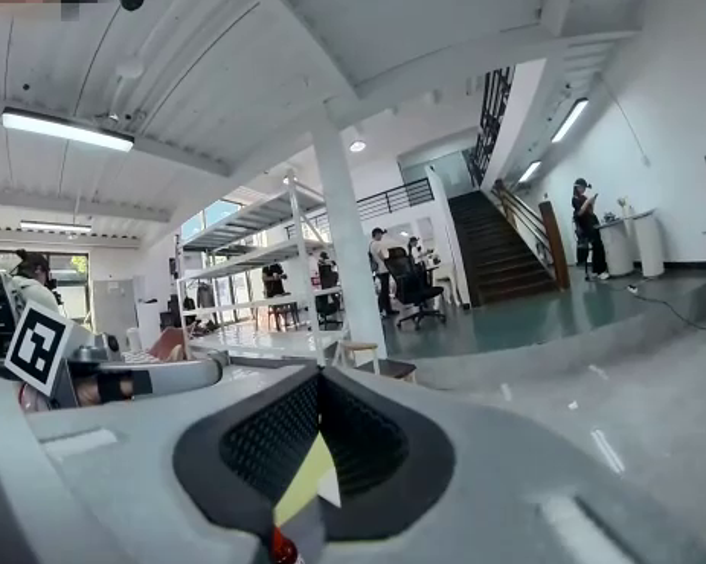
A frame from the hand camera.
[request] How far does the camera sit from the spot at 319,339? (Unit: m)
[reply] Approx. 1.576 m
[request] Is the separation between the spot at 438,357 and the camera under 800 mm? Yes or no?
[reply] No
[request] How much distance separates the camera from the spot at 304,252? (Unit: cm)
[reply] Approx. 157.9 cm
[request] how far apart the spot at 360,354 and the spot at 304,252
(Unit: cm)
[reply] Approx. 99.4 cm
